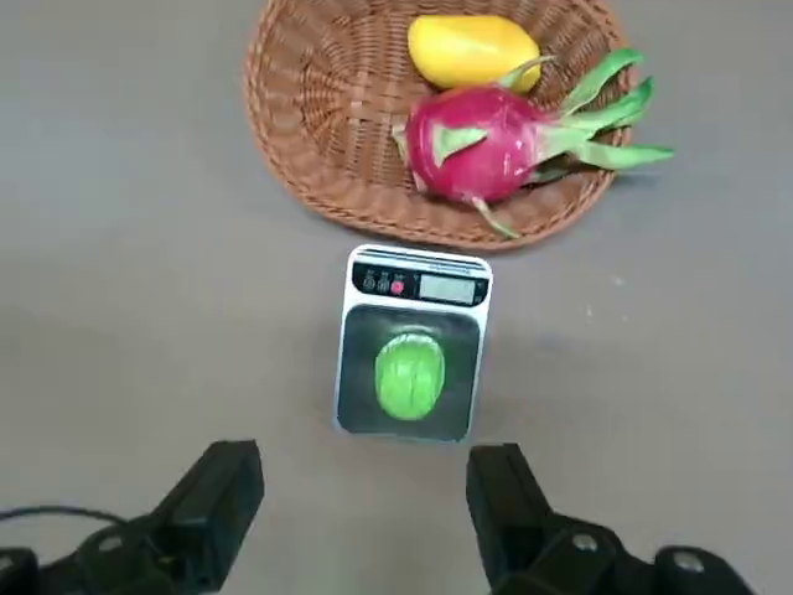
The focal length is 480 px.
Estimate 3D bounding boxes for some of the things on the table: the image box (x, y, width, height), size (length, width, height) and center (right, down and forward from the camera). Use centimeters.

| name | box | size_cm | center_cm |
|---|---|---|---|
| digital scale | [335, 244, 158, 197] | [19.6, 14.5, 10.3] | [1.2, 5.5, 46.4] |

